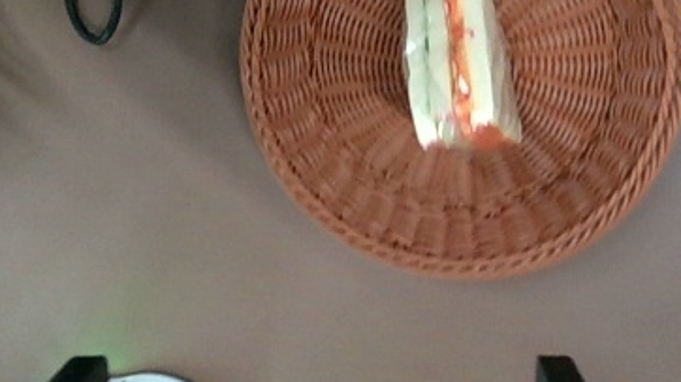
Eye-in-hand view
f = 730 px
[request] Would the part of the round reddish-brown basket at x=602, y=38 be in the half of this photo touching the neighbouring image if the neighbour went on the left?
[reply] no
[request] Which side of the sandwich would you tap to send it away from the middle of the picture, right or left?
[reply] left
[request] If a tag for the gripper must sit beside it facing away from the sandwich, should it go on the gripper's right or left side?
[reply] left
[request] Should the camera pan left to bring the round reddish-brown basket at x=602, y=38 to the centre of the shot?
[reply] no
